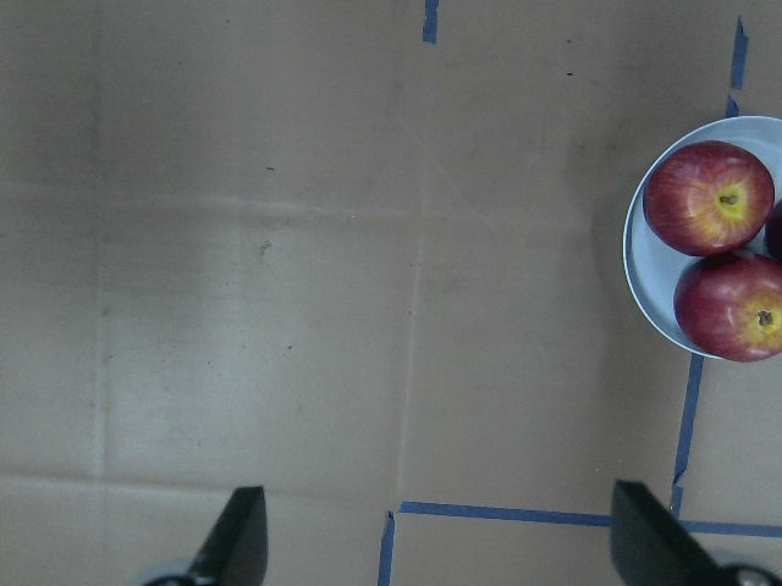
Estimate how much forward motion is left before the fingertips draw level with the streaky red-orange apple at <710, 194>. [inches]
8.7
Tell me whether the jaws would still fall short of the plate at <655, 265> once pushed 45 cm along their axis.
No
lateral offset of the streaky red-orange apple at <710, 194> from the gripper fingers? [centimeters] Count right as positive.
+19.2
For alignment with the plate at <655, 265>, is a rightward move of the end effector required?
Yes
